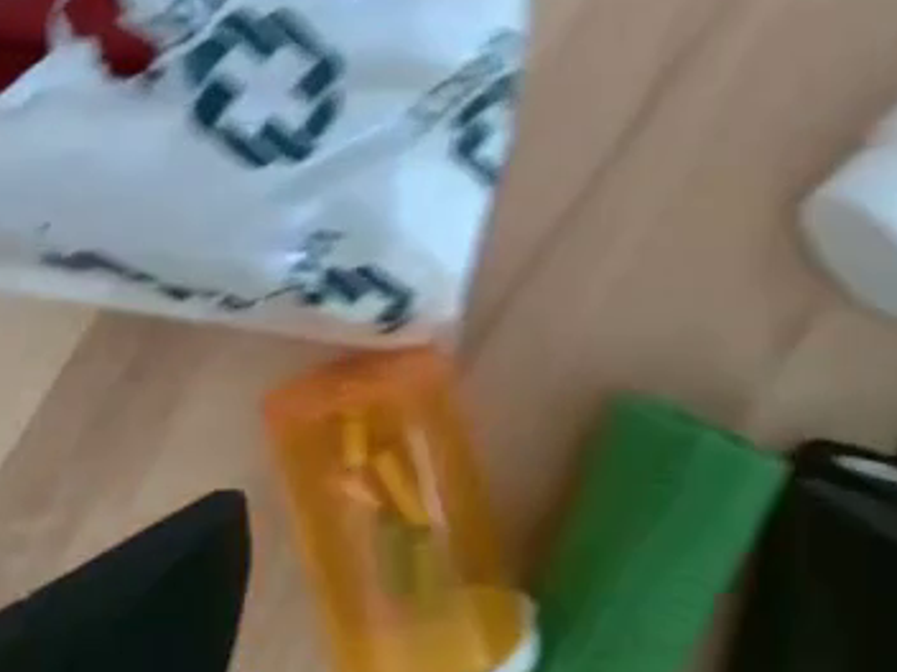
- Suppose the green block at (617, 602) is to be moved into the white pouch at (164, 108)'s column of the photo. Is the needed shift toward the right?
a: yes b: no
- b
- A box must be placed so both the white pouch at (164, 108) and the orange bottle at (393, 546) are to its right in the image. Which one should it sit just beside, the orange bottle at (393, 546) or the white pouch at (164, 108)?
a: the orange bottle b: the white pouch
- b
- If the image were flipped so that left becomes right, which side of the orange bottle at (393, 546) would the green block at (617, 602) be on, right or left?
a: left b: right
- a
